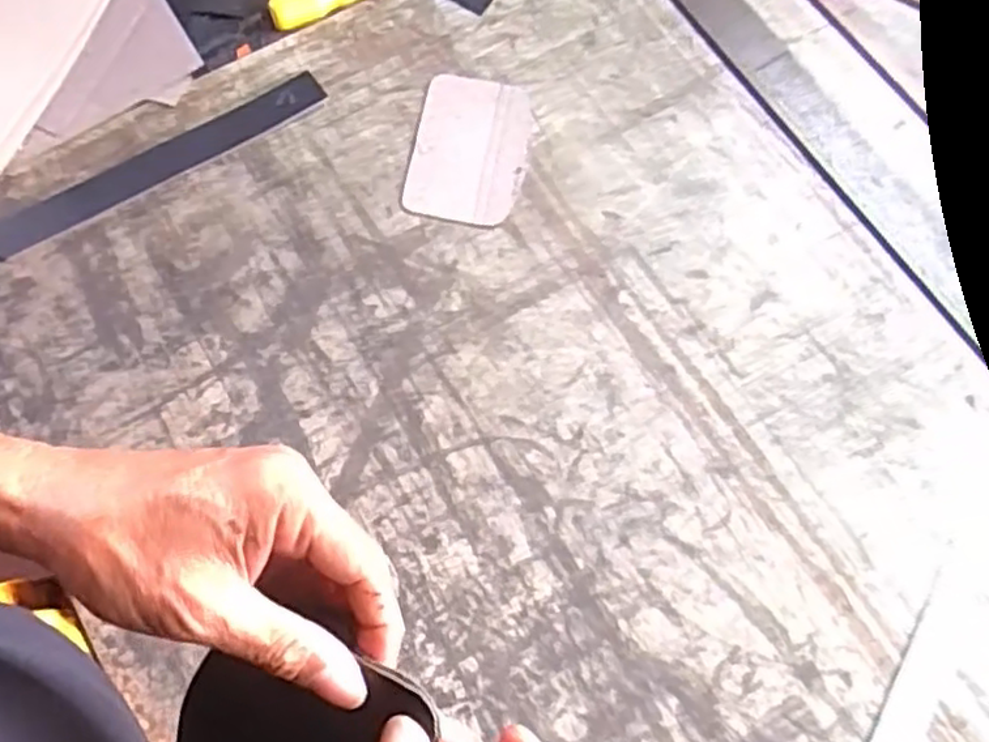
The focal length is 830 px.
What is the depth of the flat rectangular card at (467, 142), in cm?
62.2
